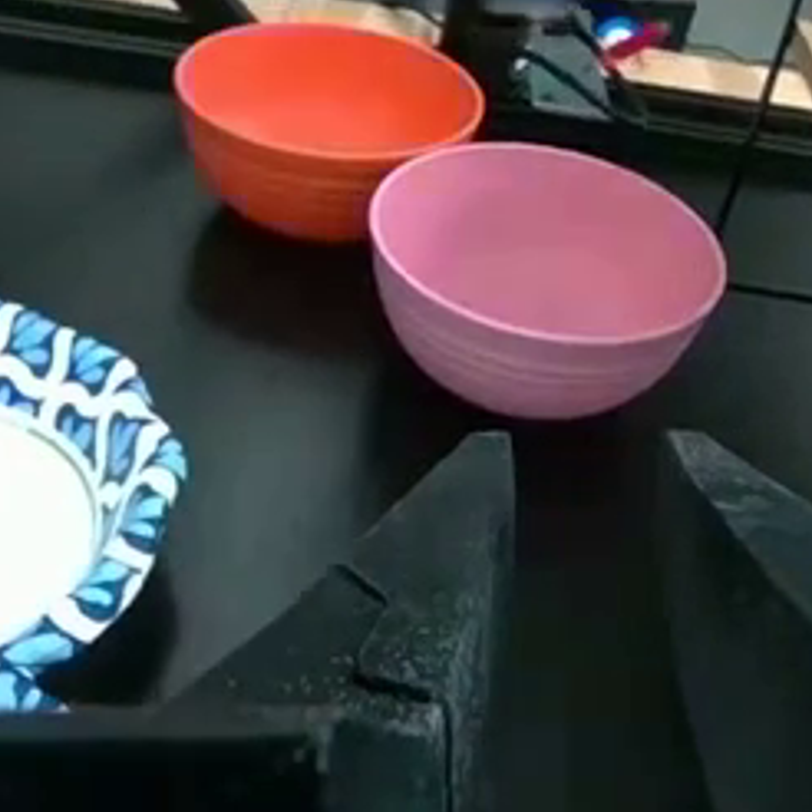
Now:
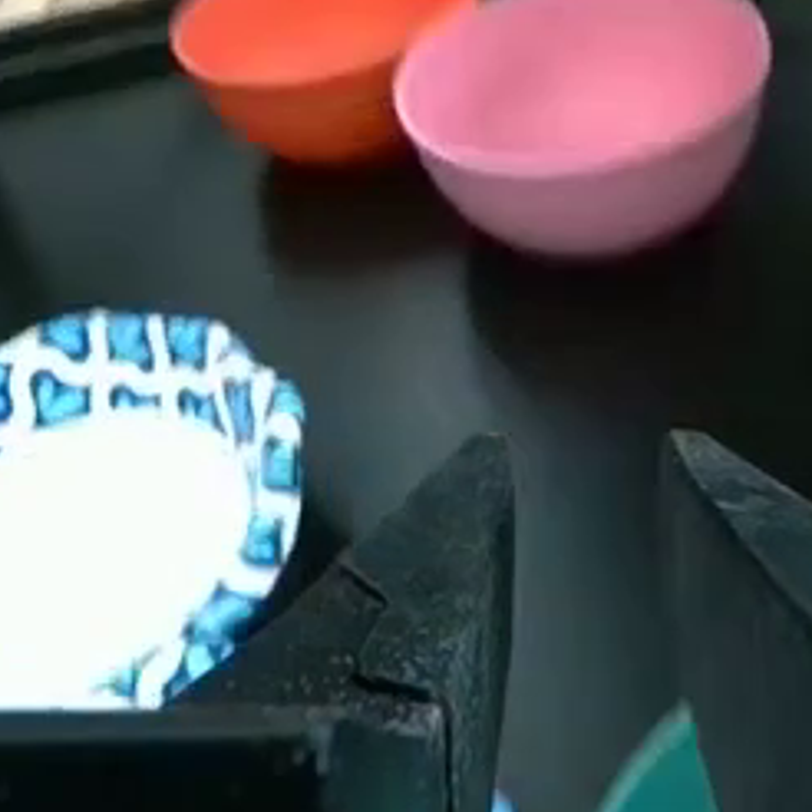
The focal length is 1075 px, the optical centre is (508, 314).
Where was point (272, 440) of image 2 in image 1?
[145, 489]
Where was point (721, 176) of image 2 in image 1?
[638, 384]
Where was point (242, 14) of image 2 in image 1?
[250, 66]
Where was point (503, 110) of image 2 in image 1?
[464, 248]
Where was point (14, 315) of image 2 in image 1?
out of view
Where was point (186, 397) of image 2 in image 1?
[68, 413]
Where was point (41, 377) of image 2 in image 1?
out of view
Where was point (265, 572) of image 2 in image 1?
[96, 618]
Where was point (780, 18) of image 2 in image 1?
[732, 260]
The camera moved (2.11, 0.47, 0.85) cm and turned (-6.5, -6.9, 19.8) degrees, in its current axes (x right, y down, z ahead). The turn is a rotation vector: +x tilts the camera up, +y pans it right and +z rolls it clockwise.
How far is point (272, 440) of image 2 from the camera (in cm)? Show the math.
In image 1: (145, 489)
Lens distortion: small
With the camera's turn undone = (145, 489) rotated by (6.5, 6.9, -19.8) degrees = (343, 450)
Shift in x = 343 - 272 = 71 px
Pixels from centre = 343 - 508 = -165 px
Depth = (focal length × move right - pixels from centre × move ahead) / shift = (1075 × 2.11 - (-165) × 0.85) / 71 = (2268.25 - (-140.25)) / 71 = 2408.5 / 71 = 33.9 cm
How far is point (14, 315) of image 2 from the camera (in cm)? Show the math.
In image 1: out of view, so can't triangulate
Depth ≈ 50.0 cm
